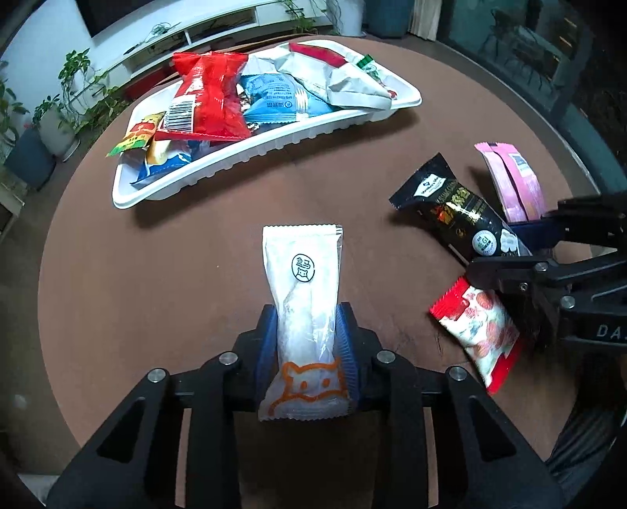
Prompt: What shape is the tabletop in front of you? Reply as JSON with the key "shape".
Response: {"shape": "round"}

Prompt: Which is the far one, the brown table @ (157, 274) or the red-and-white packet @ (482, 333)?
Response: The brown table.

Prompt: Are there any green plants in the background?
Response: Yes, there are.

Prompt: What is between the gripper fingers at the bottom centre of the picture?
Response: A white packet with an orange cartoon face

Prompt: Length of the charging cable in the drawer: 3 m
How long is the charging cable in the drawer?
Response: The charging cable in the drawer is 3 m long.

